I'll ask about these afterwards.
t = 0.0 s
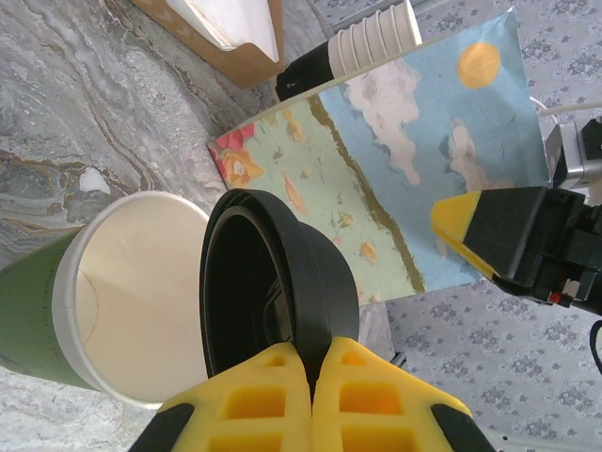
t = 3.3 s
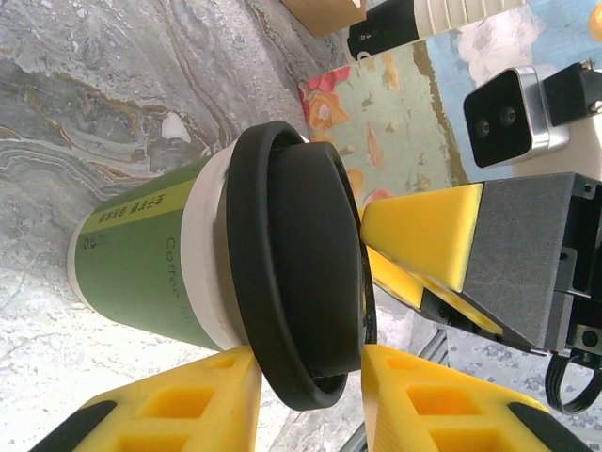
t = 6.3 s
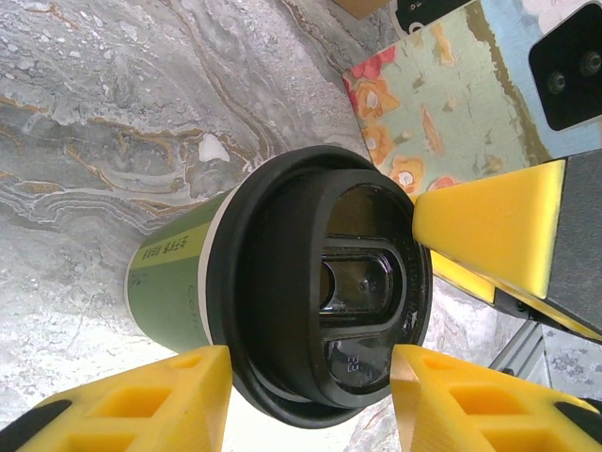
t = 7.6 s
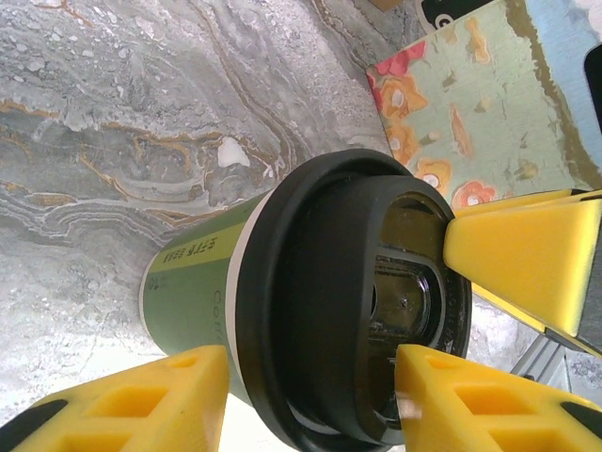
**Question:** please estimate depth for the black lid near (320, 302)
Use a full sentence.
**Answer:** The depth of the black lid near (320, 302) is 3.3 inches.

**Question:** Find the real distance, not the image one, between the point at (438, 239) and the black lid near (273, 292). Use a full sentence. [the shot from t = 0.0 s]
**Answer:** From the point at (438, 239) to the black lid near (273, 292) it is 8.3 inches.

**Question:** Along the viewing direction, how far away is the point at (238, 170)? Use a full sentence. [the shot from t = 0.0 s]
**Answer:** The depth of the point at (238, 170) is 14.2 inches.

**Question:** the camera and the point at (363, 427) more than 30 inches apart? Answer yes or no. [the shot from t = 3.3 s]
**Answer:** No

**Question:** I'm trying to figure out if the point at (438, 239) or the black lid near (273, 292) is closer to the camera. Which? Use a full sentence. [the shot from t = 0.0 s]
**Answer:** Comparing the point at (438, 239) with the black lid near (273, 292), the nearer to the camera is the black lid near (273, 292).

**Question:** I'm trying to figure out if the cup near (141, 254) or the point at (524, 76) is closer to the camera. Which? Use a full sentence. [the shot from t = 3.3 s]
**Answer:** Comparing the cup near (141, 254) and the point at (524, 76), the smaller distance from the camera belongs to the cup near (141, 254).

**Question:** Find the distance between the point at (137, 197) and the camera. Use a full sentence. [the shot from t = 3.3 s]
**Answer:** The point at (137, 197) appears at a camera distance of 5.4 inches.

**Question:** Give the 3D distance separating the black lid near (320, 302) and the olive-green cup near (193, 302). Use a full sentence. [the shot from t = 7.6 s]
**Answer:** The real-world distance between the black lid near (320, 302) and the olive-green cup near (193, 302) is approximately 2.0 inches.

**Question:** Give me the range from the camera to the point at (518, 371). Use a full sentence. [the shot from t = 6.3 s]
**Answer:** The distance from the camera to the point at (518, 371) is 22.8 inches.

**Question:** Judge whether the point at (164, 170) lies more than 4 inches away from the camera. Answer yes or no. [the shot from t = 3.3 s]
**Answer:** Yes

